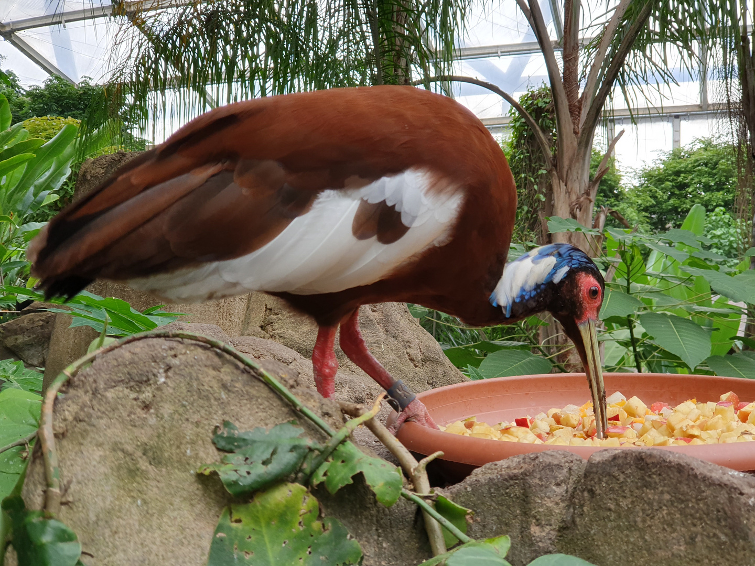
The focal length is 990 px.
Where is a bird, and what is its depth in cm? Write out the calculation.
Location: (326, 226)
Endpoints: (54, 217), (589, 257)
Size in the image = √((589 - 54)² + (257 - 217)²) = 536 px
True size ≈ 41.0 cm
Distance from the camera = focal length · true size / size in the image = 990 · 41.0 / 536 = 75.7 cm
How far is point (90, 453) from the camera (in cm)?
51.1
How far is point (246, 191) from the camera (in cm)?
73.5
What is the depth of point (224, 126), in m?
0.77
